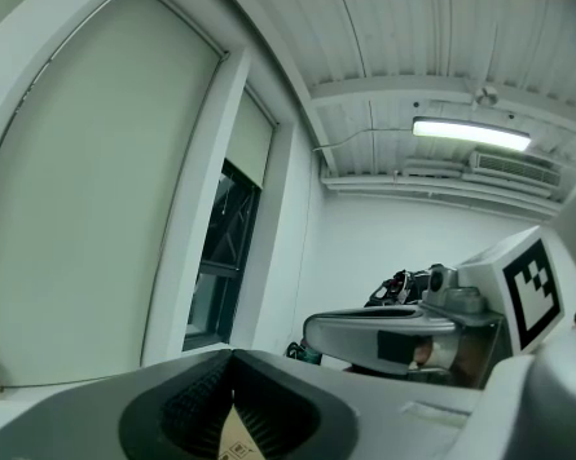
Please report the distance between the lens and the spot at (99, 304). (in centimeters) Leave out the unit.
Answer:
53.3
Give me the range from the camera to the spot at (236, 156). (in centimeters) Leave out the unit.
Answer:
141.3
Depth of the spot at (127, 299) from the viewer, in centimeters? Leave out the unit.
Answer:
66.0
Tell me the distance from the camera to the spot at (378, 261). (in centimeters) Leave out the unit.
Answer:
277.9
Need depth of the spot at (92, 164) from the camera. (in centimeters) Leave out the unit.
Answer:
52.0
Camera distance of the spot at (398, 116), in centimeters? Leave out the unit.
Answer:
197.2
